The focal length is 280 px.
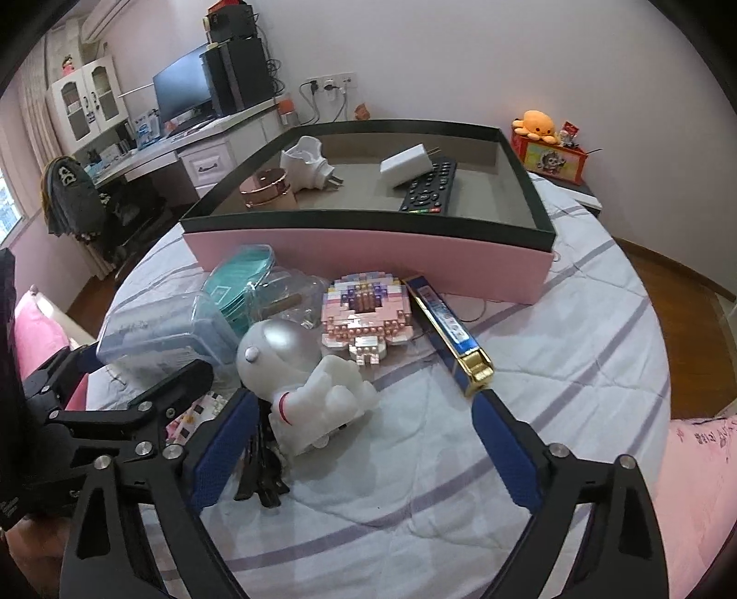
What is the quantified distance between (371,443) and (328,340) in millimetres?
62

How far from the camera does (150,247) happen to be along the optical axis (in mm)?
1576

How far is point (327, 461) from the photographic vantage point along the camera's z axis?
0.127m

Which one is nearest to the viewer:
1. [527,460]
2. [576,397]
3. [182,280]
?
[527,460]

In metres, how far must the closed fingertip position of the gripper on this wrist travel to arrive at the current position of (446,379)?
0.048

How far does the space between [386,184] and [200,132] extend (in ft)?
3.427

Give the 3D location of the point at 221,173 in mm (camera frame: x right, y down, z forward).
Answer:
(-594, -596, 980)

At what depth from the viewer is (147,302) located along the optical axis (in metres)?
0.219

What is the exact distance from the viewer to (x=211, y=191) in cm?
22.3

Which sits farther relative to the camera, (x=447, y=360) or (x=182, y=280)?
(x=182, y=280)

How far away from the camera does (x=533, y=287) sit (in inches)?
6.33

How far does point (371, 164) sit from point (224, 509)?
373 millimetres

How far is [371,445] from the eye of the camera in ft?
0.430

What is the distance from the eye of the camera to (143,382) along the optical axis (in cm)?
13.8

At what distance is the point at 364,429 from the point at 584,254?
0.770 ft

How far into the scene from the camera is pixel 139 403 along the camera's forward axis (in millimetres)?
91

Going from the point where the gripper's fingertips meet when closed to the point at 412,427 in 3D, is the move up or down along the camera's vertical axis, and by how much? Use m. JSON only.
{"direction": "down", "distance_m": 0.020}

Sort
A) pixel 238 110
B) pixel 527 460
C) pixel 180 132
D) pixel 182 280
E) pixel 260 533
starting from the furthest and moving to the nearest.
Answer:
pixel 180 132 → pixel 238 110 → pixel 182 280 → pixel 260 533 → pixel 527 460

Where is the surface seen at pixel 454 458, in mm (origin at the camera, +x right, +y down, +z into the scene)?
(44, 69, 120)

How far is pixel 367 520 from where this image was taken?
0.348ft

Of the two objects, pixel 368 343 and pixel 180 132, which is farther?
pixel 180 132

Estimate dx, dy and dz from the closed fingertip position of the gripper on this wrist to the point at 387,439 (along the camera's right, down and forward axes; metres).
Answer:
(0.011, 0.025, 0.003)

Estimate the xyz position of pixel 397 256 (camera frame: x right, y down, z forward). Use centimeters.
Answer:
(2.1, -3.7, 17.3)

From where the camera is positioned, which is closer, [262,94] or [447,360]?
[447,360]

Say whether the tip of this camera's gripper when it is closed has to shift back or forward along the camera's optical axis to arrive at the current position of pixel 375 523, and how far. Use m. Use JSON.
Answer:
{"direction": "back", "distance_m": 0.024}

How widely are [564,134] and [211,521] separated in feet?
5.222

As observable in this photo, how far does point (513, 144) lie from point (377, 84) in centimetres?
67.9
